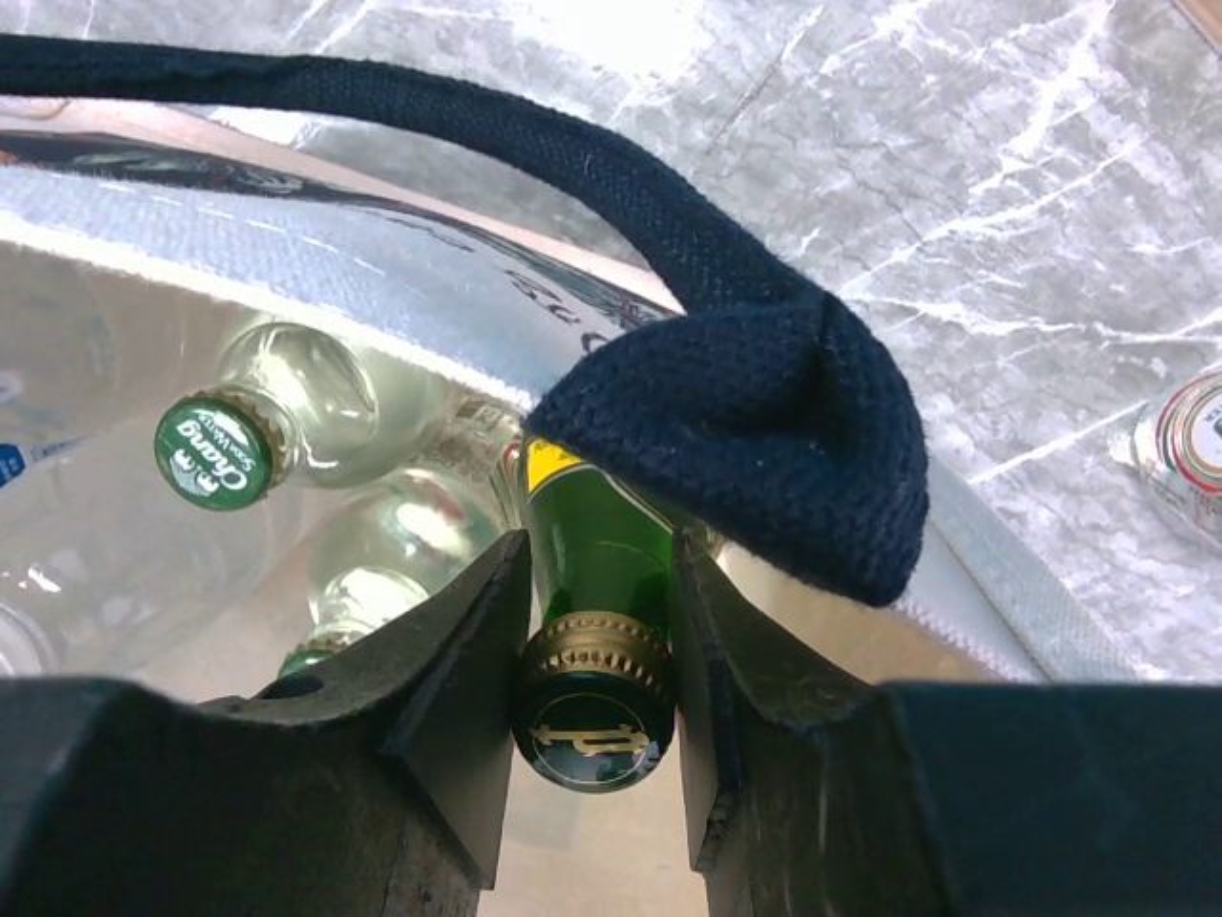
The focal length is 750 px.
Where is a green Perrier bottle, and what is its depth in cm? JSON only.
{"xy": [596, 679], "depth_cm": 11.6}
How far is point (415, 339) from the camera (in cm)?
7.4
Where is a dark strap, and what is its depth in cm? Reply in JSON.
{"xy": [760, 411], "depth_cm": 7.2}
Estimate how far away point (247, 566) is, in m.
0.23
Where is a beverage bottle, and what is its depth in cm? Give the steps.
Pixel: (117, 572)
Opposite edges: (80, 443), (197, 632)
Span in the image = sqrt((197 - 80)**2 + (632 - 443)**2) = 222 px
Real span ~ 6.1 cm
Distance = focal length * real span / span in the image = 750 * 6.1 / 222 = 20.6 cm
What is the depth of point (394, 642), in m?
0.09
